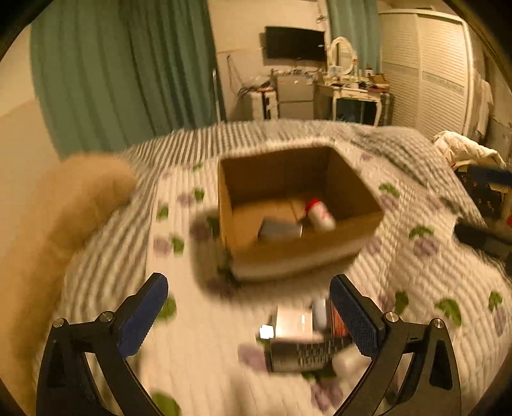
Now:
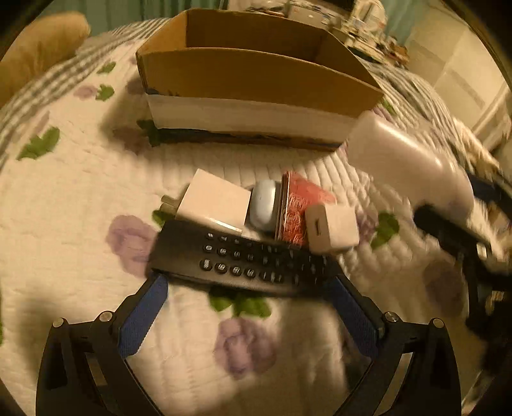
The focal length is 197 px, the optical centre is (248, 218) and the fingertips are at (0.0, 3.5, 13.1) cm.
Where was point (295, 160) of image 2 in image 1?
[333, 274]
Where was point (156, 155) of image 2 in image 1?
[243, 297]
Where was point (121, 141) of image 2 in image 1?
[218, 293]
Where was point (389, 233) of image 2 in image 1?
[402, 306]
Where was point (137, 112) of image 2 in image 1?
[211, 260]
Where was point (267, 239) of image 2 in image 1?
[326, 335]
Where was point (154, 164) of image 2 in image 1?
[244, 305]
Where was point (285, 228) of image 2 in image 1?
[336, 327]
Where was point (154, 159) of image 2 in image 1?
[242, 301]
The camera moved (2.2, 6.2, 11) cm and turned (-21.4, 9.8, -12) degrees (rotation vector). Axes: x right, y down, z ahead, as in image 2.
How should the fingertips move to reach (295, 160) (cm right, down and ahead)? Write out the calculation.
In image 1: (333, 274)
Lens distortion: too large to triangulate
Depth ≈ 21.1 cm
Right of the camera ≈ 5.3 cm
Down from the camera ≈ -6.6 cm
From the fingertips = (right, down, depth) - fingertips = (5.3, -6.6, 21.1) - (0.0, 3.5, 13.1) = (5.3, -10.1, 8.0) cm
Between the fingers? no
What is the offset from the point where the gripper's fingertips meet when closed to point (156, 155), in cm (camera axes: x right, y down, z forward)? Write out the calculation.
In image 1: (243, 297)
Lens distortion: too large to triangulate
Depth ≈ 17.1 cm
Right of the camera ≈ -9.0 cm
Down from the camera ≈ -6.3 cm
From the fingertips = (right, down, depth) - fingertips = (-9.0, -6.3, 17.1) - (0.0, 3.5, 13.1) = (-9.0, -9.8, 4.0) cm
Between the fingers? no
